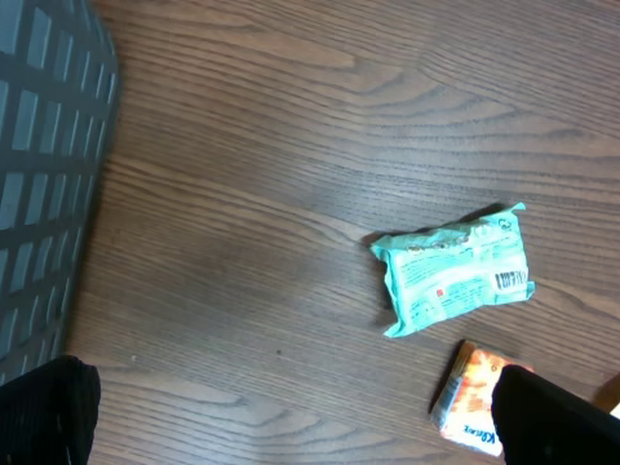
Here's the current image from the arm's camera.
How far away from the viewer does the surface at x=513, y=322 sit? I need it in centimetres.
35.0 centimetres

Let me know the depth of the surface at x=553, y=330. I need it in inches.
13.9 inches

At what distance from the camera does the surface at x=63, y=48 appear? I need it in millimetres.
197 millimetres

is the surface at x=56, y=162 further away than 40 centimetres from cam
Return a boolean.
False

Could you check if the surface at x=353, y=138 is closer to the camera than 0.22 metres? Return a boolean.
False

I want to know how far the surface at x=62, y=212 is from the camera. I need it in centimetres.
23.9 centimetres

